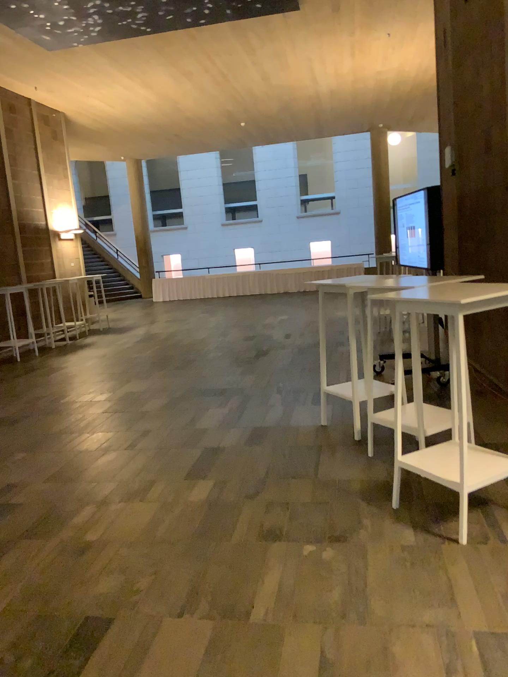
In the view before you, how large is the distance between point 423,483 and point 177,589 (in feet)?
5.36

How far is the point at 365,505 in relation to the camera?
3148 millimetres

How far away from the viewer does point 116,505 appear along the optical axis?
3406mm

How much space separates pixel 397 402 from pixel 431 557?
1109mm

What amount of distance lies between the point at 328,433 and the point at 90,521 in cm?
192

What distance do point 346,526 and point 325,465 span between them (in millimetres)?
829

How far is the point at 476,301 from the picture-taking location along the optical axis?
2594 mm

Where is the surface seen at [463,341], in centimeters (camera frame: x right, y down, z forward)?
(110, 5, 293)

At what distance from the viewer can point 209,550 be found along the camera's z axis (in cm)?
281

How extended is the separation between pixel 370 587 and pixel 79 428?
129 inches

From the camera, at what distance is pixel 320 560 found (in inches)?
104

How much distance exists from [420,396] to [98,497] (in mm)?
2110

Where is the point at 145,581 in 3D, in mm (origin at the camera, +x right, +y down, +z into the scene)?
(-491, 1149, 2572)

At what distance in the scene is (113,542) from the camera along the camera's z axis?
9.70ft

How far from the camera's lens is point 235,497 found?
133 inches

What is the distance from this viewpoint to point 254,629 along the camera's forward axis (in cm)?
220

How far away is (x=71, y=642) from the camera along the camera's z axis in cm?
220

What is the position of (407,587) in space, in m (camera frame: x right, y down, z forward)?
(0.65, 1.08, 2.37)
